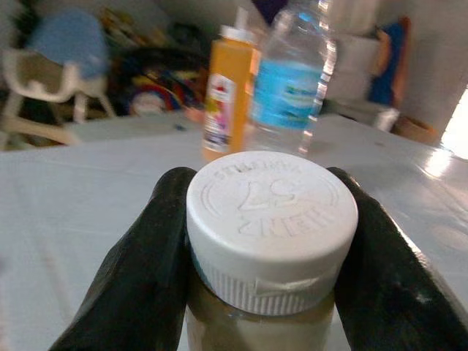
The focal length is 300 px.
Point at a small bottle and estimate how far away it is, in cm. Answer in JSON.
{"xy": [272, 219], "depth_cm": 5.9}
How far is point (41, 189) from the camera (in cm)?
30.1
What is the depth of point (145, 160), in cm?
39.4
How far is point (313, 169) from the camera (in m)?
0.075
